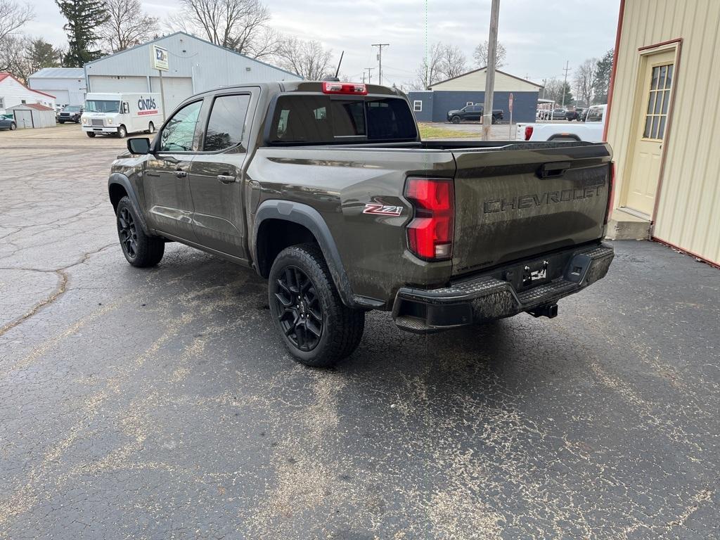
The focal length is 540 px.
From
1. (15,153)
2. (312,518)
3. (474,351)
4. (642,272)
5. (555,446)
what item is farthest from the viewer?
(15,153)

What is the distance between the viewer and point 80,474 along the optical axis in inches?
106

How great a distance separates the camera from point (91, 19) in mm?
66875

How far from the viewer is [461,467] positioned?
272 cm

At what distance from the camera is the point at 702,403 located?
10.9 feet

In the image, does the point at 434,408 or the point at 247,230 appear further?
the point at 247,230

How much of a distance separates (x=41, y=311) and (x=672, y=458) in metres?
4.99

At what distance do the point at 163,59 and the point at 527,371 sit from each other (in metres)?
33.3

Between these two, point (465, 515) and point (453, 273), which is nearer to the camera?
point (465, 515)

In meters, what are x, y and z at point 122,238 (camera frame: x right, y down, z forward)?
(-2.81, -0.38, 6.39)

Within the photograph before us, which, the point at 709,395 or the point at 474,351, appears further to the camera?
the point at 474,351

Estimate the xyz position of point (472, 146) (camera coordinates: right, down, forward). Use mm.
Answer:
(963, -1053, 4609)

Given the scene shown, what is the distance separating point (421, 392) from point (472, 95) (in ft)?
194

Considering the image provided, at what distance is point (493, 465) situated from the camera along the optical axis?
273cm

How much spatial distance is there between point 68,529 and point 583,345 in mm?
3546

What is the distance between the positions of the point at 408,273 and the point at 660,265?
15.3 ft

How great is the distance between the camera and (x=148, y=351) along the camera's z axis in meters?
4.06

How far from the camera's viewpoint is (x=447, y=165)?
8.86 ft

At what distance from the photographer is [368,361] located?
393 centimetres

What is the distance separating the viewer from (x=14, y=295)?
5.31 meters

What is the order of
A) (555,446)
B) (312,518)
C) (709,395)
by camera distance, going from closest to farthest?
(312,518)
(555,446)
(709,395)

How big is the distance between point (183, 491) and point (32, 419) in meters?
1.26

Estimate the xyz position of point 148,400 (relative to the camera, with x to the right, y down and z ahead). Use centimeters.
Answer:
(-132, 82, 338)
